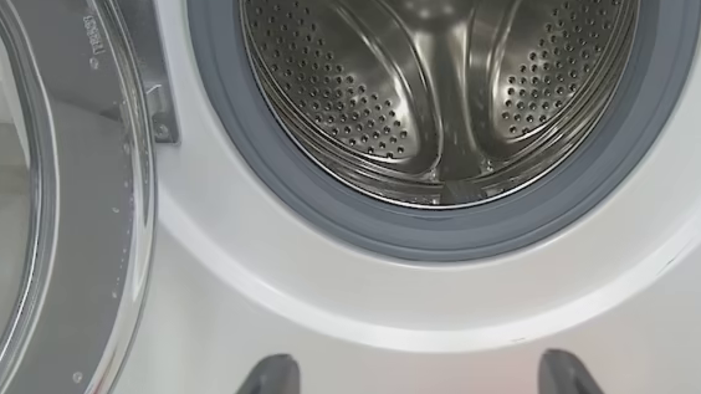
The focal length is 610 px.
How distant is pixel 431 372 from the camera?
546 millimetres

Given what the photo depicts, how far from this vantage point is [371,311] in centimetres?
54.1

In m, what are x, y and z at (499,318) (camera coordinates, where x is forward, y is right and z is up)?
(0.521, 0.133, -0.108)

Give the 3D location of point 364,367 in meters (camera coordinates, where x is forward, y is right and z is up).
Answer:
(0.562, 0.013, -0.162)

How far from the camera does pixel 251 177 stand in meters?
0.511

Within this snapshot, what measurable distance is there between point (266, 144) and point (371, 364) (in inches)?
8.75

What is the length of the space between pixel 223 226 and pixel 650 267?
0.359 metres

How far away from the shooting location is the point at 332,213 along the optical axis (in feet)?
1.683

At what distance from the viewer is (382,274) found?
0.526 metres

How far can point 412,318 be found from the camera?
535mm

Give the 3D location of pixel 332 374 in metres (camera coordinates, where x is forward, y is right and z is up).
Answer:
(0.574, -0.018, -0.172)

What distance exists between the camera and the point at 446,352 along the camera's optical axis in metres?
0.534

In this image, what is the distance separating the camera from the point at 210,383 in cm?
58.5

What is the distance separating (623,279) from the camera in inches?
19.01
